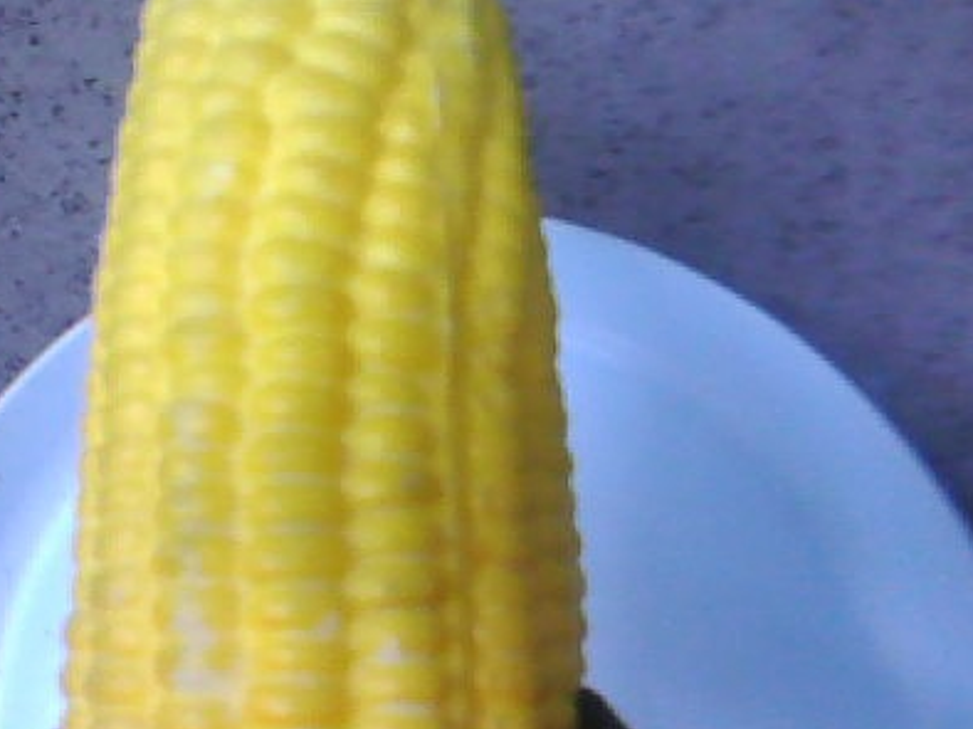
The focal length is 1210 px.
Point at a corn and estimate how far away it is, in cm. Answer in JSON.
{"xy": [324, 673], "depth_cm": 8.5}
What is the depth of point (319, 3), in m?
0.101
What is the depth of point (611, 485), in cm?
20.3
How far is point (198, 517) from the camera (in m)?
0.088
